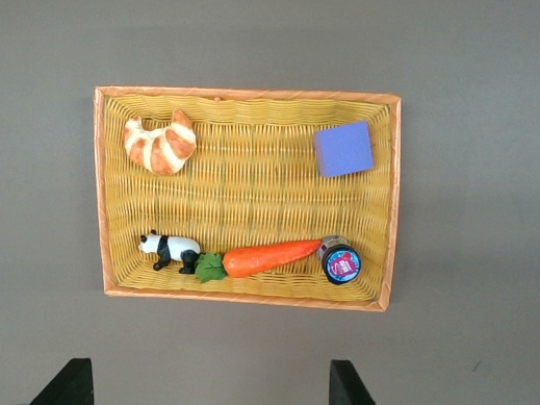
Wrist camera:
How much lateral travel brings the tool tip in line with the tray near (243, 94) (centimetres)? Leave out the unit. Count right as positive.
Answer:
1.9
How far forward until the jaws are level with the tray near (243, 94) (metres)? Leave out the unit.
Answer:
0.369
